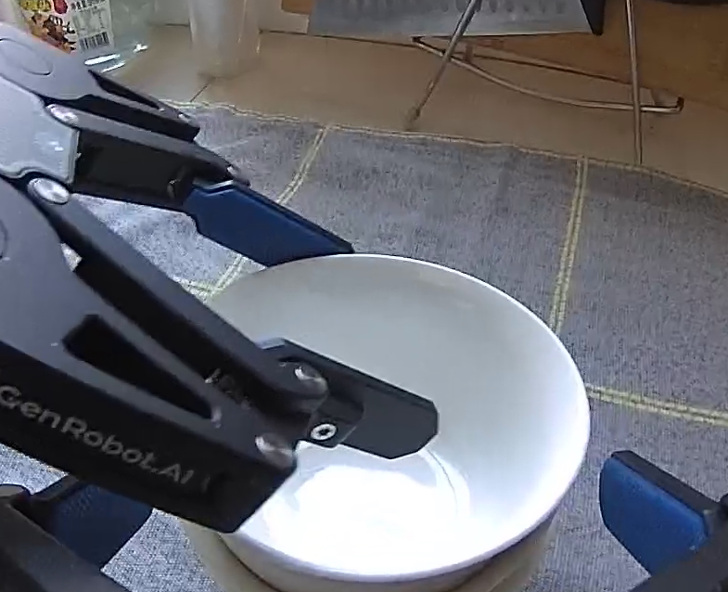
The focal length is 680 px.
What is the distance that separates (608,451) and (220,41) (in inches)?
14.70

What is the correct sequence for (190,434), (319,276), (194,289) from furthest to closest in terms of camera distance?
(194,289) → (319,276) → (190,434)

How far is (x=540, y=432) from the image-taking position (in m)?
0.15

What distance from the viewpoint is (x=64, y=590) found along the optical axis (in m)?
0.06

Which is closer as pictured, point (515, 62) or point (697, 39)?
point (697, 39)

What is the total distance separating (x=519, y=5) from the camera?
1.185 feet

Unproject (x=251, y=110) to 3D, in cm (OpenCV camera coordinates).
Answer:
(-7.5, -12.3, 44.3)

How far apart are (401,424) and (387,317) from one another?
0.156 feet

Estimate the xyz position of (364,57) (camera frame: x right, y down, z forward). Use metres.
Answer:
(-0.001, -0.175, 0.489)

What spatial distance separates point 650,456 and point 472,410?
0.12 m

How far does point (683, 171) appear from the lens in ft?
1.25

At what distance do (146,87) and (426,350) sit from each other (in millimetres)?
373

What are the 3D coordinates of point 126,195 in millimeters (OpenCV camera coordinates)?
(-64, -27, 177)

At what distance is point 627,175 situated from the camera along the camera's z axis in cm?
37.9

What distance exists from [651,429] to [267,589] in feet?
0.58

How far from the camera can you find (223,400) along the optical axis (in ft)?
0.35

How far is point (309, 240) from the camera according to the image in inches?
8.00

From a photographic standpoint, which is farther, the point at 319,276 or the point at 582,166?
the point at 582,166

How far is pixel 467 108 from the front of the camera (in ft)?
1.41

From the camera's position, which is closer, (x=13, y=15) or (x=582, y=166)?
(x=582, y=166)

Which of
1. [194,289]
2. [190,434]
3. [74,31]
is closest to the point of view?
[190,434]

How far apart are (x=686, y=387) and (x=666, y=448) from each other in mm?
35

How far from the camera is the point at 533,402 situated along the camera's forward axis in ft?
0.53
